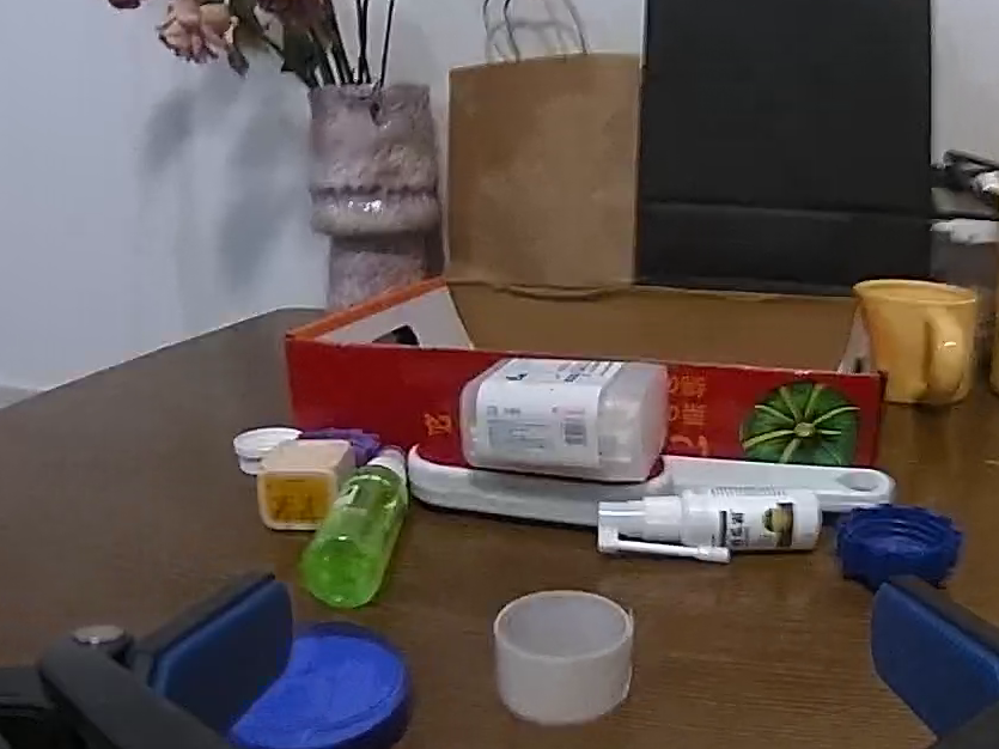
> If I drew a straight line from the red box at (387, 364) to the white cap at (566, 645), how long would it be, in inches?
8.9 inches.
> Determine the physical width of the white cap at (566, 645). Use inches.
1.7 inches.
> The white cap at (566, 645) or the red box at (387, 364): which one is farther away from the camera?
The red box.
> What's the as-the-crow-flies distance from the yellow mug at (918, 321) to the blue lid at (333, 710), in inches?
18.8 inches.
